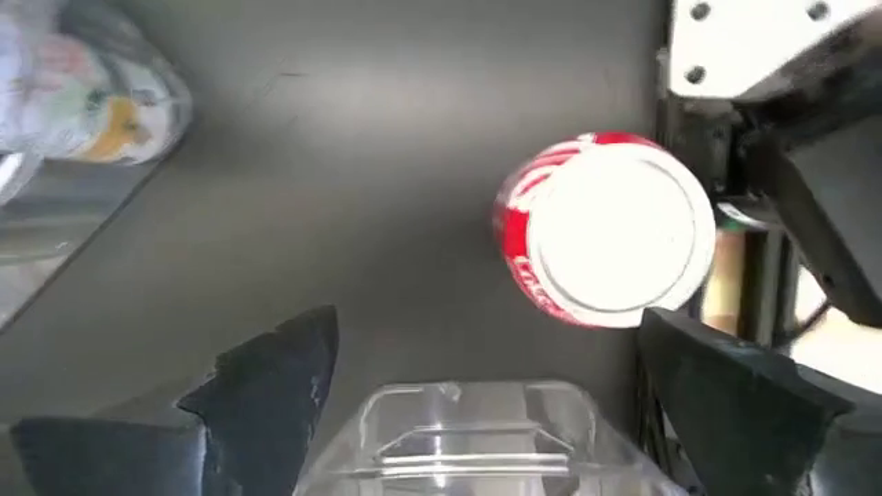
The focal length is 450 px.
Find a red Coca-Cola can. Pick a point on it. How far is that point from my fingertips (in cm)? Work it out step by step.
Where the fingertips would meet: pixel (489, 327), depth: about 10.9 cm
Red Coca-Cola can: pixel (604, 226), depth: about 13.4 cm
Forward = object depth - fingertip depth = 13.4 - 10.9 = 2.5 cm
Right of the fingertips: about 3.7 cm
Down from the fingertips: about -2.6 cm
Straight-line distance = sqrt(forward^2 + right^2 + down^2) = sqrt(2.5^2 + 3.7^2 + (-2.6)^2) = 5.2 cm
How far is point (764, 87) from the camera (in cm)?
15.6
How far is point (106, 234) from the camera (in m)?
0.277
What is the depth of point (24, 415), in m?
0.298
